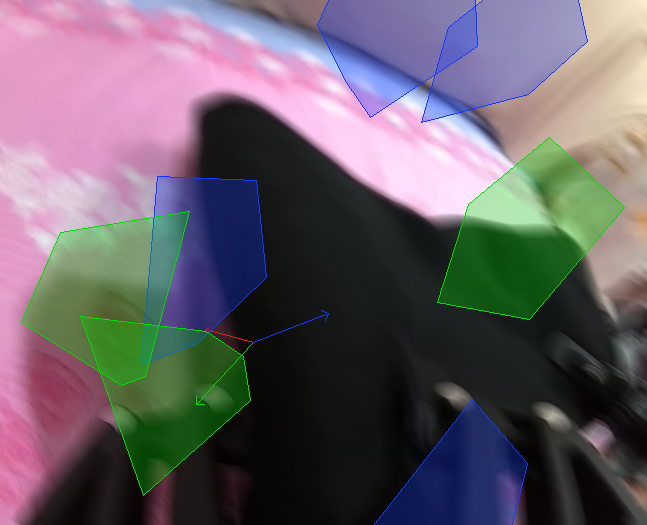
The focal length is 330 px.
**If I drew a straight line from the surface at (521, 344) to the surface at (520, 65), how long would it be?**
533 millimeters.

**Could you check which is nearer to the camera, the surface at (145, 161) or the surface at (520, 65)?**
The surface at (145, 161).

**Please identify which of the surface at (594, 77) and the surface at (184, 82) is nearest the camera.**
The surface at (184, 82).

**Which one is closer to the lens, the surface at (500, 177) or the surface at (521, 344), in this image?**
The surface at (521, 344).

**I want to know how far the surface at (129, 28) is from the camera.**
255 millimeters.

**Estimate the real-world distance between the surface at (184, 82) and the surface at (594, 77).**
708 millimeters.

